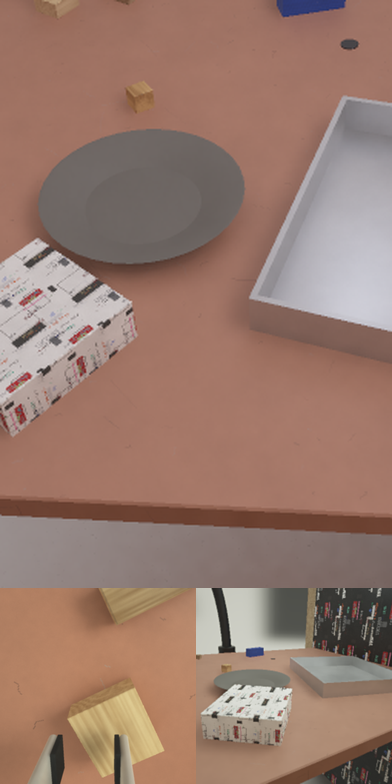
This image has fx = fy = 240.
Depth of the block near (111,720) from the viewer? -> Approximately 13 cm.
Depth of the point at (79,660) from the viewer? -> Approximately 14 cm.
Depth of the point at (26,783) from the viewer? -> Approximately 17 cm.
Depth of the point at (109,619) from the viewer? -> Approximately 14 cm.
Depth of the point at (16,781) from the viewer? -> Approximately 17 cm.
